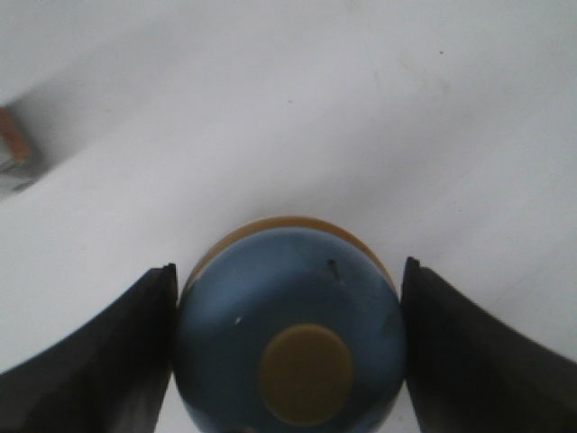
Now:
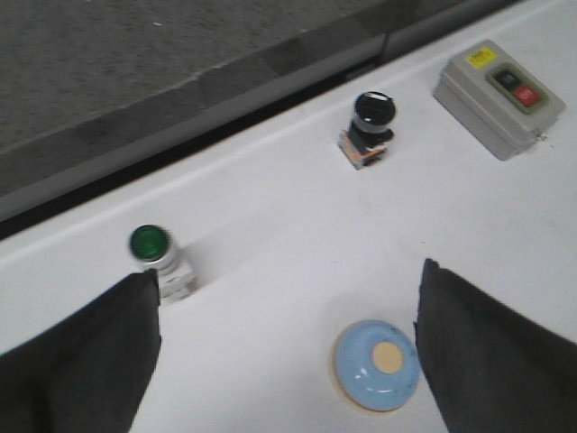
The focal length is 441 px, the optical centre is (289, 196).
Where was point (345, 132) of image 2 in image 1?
out of view
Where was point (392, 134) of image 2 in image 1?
out of view
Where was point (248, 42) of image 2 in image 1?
out of view
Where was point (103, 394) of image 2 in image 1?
on the gripper
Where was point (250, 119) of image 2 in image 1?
out of view
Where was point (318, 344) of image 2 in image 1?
hidden
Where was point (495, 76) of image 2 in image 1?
out of view
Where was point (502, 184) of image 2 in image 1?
out of view
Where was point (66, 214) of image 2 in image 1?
out of view
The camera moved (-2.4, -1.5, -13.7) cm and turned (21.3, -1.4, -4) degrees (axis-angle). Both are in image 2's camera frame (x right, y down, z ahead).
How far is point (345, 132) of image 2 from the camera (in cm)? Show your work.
Match in image 1: out of view, so can't triangulate
Depth by eye ≈ 39.3 cm
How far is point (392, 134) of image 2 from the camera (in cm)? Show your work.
Match in image 1: out of view, so can't triangulate
Depth by eye ≈ 37.2 cm
